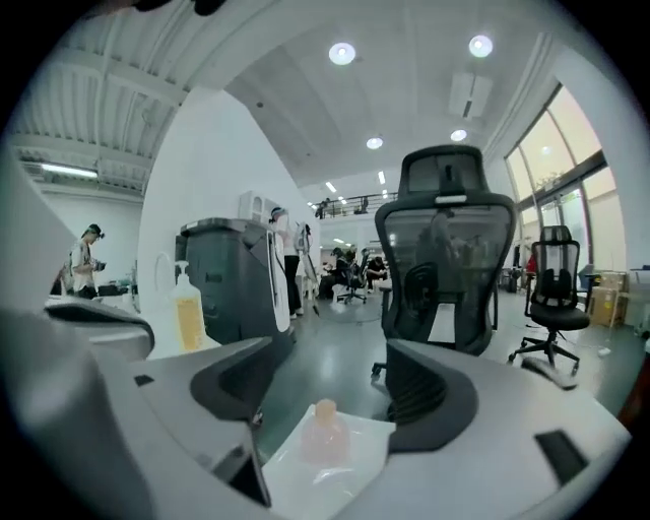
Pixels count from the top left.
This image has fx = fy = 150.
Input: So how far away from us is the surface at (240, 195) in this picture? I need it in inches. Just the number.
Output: 81.1
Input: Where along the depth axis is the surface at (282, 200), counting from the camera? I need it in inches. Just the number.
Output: 119.8
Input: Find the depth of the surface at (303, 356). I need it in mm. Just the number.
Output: 1192
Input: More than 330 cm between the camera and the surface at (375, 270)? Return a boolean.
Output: true
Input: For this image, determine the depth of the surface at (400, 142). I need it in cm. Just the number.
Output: 401.5
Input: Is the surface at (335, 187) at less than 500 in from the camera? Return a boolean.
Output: true
